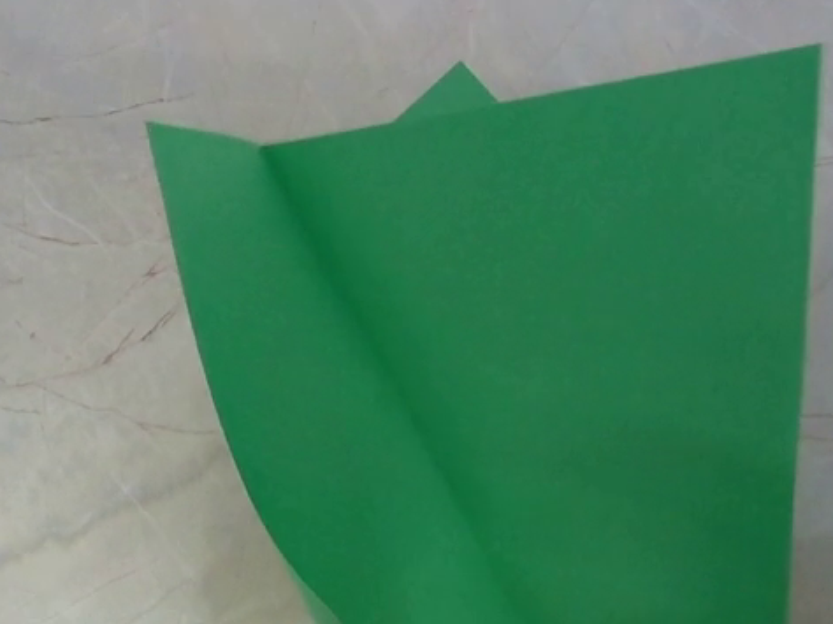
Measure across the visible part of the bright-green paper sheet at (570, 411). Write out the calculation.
Actual size ≈ 11.1 cm
Opposite edges: (218, 408), (798, 413)
Apparent size = √((798 - 218)² + (413 - 408)²) = 580 px
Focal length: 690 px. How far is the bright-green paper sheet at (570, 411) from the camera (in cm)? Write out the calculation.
Depth = focal length × actual size / apparent size = 690 × 11.1 / 580 = 13.2 cm
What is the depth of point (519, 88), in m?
0.132
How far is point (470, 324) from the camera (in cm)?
13.1
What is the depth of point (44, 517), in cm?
13.2
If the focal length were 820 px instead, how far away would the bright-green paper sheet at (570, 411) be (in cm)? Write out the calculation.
Depth = focal length × actual size / apparent size = 820 × 11.1 / 580 = 15.7 cm
